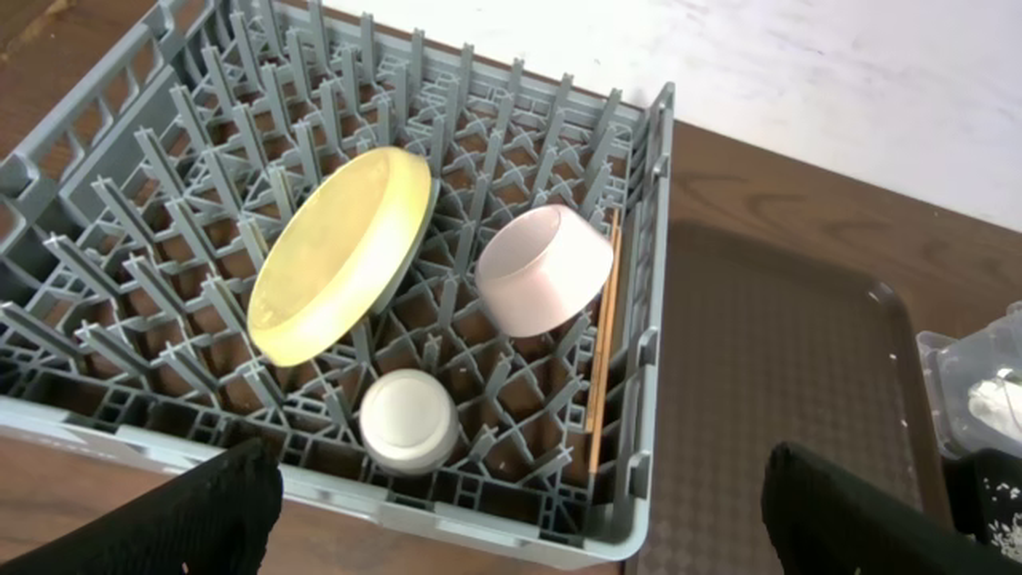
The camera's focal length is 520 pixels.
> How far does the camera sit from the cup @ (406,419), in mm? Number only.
326
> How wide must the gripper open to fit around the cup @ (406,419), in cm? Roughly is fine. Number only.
6
